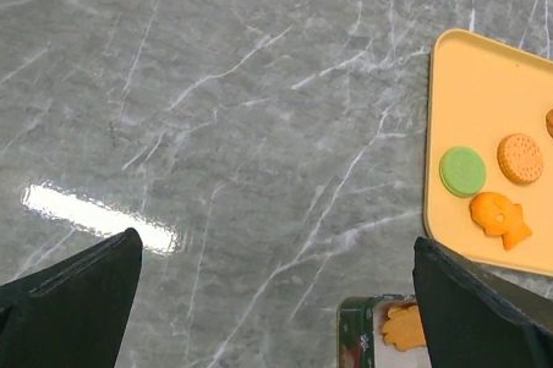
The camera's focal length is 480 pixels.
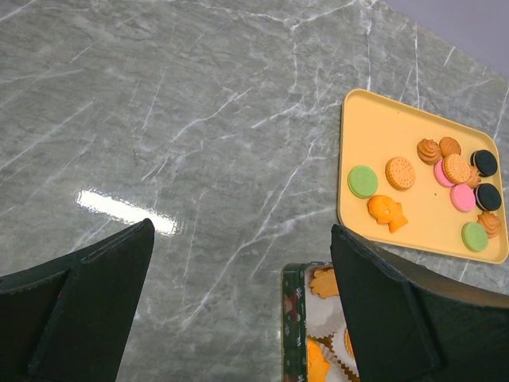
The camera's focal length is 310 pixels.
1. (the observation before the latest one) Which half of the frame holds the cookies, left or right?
right
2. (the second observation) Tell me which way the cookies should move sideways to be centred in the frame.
left
